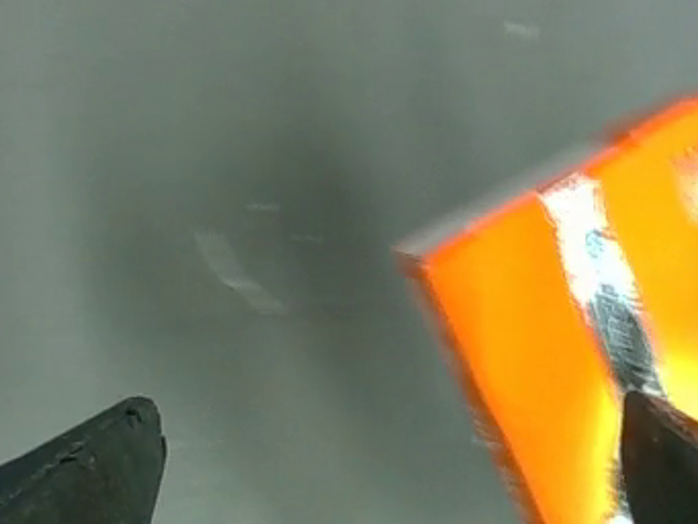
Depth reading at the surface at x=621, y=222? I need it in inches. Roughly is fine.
about 8 in
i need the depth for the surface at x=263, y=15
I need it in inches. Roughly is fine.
about 12 in
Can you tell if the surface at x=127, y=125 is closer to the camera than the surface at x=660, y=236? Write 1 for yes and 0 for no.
0
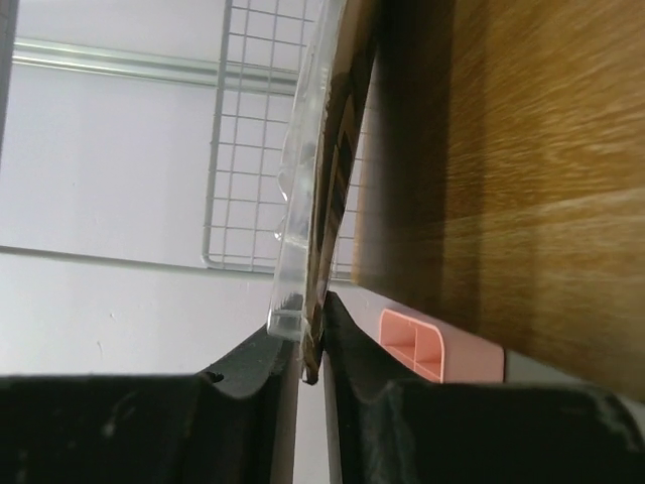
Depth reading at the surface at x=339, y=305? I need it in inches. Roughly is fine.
about 5 in
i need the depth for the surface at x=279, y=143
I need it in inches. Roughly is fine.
about 25 in
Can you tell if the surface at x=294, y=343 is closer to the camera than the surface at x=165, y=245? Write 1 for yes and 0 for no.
1
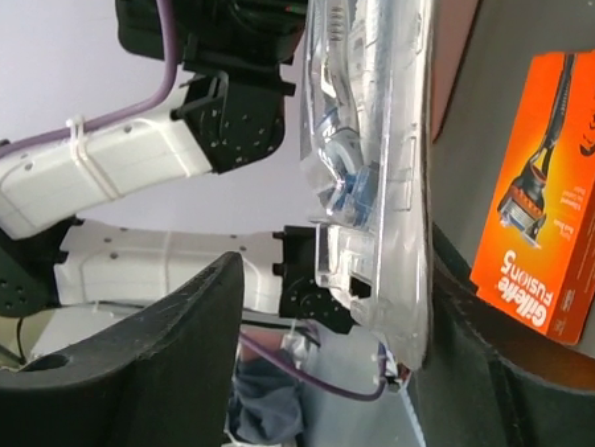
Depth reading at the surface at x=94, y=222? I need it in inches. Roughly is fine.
about 19 in
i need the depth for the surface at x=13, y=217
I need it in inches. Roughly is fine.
about 16 in
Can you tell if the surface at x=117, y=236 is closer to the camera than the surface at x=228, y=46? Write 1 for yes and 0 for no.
0
